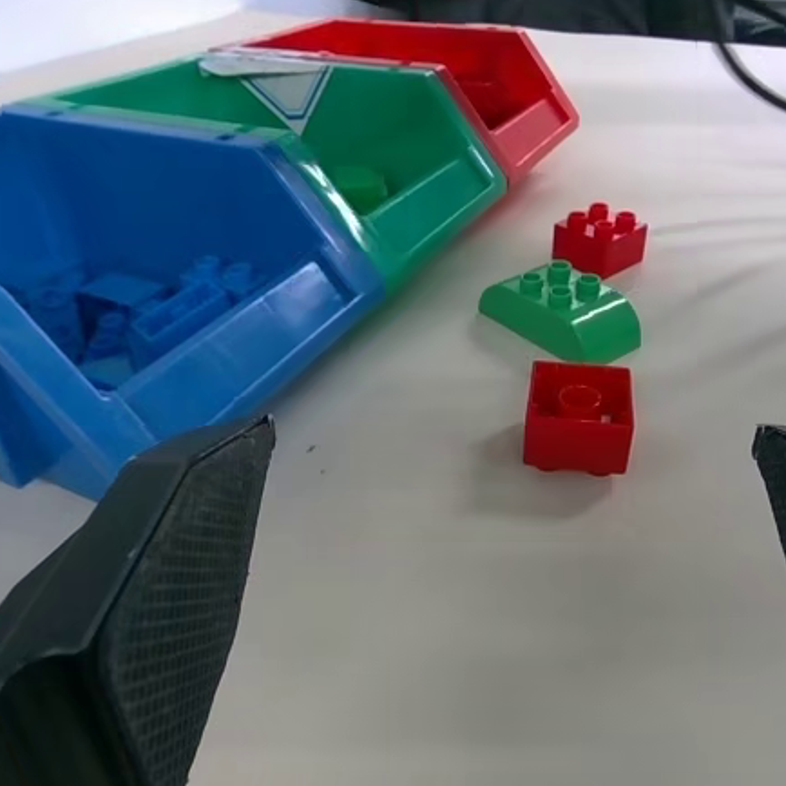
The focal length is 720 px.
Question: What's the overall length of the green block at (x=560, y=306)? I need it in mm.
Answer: 57 mm.

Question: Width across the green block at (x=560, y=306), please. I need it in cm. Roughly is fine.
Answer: 3 cm.

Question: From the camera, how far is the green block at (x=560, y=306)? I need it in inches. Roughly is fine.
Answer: 11 in.

